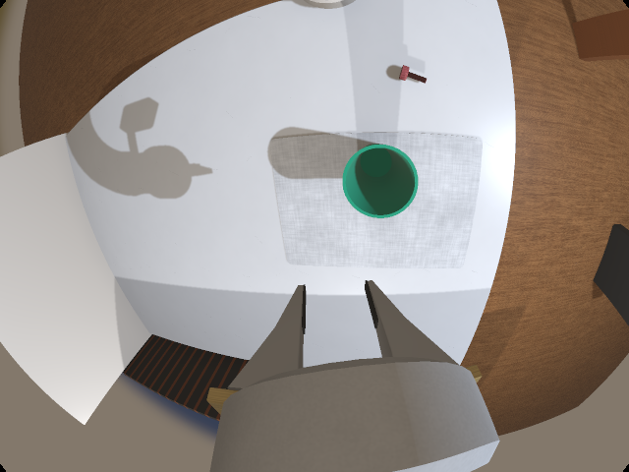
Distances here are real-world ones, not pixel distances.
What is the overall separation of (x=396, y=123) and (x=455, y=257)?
0.220 metres

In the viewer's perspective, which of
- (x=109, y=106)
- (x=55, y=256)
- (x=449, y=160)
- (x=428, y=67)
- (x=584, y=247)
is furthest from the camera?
(x=584, y=247)

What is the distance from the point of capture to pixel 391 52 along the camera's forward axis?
0.227 m

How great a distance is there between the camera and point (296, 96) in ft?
0.913

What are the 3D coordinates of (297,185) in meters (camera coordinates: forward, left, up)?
(0.335, 0.024, 0.071)

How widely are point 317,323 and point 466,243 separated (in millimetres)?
311

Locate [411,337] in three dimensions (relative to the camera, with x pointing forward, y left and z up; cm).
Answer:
(8.1, -3.7, -3.8)

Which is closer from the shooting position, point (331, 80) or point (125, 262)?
point (331, 80)

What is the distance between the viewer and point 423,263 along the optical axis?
35.0cm

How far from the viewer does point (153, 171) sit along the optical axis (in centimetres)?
37.6

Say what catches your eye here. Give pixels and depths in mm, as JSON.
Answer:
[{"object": "bolt", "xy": [410, 75], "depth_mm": 226}, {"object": "cup", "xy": [379, 181], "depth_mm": 288}]

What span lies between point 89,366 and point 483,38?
3.751 ft

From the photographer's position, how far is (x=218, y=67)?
0.272 meters

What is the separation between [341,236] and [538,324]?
1.872 m

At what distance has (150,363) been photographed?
0.607 meters

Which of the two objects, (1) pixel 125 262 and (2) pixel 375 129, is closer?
(2) pixel 375 129

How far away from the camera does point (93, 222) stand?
50.1 cm

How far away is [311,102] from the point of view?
0.915 feet
